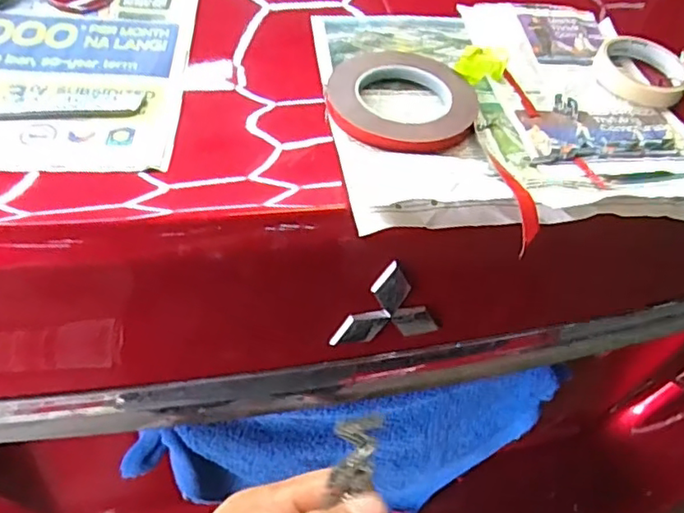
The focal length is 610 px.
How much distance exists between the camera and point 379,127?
488 millimetres

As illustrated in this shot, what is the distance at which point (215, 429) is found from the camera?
58.5 centimetres

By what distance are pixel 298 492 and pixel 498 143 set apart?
1.150 feet

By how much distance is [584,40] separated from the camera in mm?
621

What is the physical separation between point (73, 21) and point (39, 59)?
5.7 centimetres

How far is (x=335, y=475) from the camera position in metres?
0.233

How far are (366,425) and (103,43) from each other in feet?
1.432

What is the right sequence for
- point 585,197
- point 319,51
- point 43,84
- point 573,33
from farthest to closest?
point 573,33
point 319,51
point 43,84
point 585,197

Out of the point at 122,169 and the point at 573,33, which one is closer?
the point at 122,169

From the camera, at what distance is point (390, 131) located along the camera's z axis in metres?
0.487

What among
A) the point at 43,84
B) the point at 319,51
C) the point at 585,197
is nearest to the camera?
the point at 585,197

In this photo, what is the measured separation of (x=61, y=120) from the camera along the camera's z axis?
47.6 centimetres

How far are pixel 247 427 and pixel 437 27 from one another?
17.28 inches

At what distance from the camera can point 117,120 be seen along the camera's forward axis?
1.563 feet

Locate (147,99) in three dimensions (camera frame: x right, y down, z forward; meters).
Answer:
(-0.156, -0.126, 0.498)

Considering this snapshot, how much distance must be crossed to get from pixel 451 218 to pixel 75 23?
0.381 metres

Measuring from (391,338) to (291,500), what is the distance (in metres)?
0.289

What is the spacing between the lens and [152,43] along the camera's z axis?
1.778ft

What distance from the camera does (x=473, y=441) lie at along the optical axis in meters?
0.684

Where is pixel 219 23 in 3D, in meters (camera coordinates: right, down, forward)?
(-0.113, -0.216, 0.568)

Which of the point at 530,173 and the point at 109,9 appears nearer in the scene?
the point at 530,173

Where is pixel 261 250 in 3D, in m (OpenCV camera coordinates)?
(-0.057, -0.004, 0.432)

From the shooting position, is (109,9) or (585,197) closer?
(585,197)
